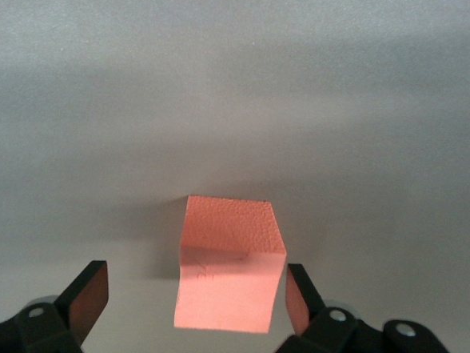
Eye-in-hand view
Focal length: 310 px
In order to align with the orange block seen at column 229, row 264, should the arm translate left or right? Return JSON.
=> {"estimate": "right"}
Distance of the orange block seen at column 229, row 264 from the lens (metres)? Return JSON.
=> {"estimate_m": 0.17}
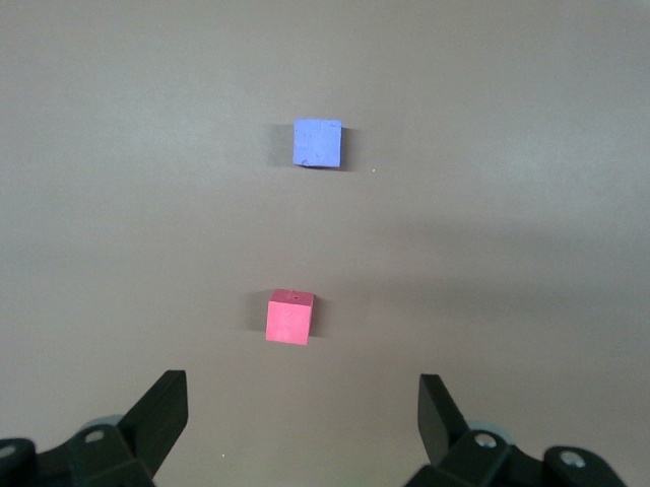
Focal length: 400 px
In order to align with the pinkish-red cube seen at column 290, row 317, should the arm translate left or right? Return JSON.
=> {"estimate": "left"}
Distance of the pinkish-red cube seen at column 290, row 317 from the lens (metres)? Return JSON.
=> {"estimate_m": 0.55}
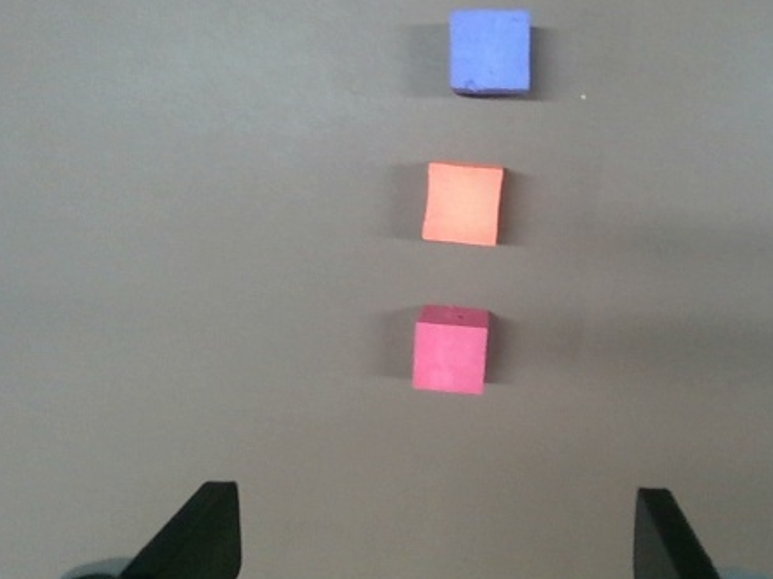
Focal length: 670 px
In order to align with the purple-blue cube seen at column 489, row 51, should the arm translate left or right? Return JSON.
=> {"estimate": "right"}
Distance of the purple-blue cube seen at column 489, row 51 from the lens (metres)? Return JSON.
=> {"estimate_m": 0.52}
